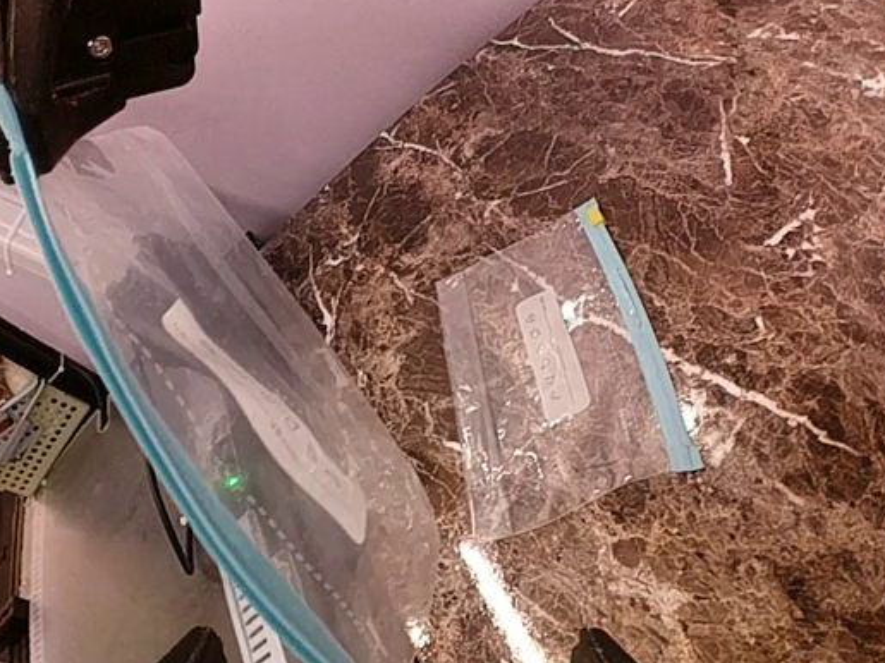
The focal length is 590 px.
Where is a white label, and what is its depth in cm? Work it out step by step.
Location: (552, 354)
Opposite edges: (530, 362), (574, 348)
Apparent size = √((574 - 530)² + (362 - 348)²) = 46 px
True size ≈ 2.8 cm
Distance from the camera = focal length · true size / apparent size = 590 · 2.8 / 46 = 35.9 cm
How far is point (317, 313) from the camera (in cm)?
50.8
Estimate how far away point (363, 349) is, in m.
0.448
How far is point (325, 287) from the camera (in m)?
0.519
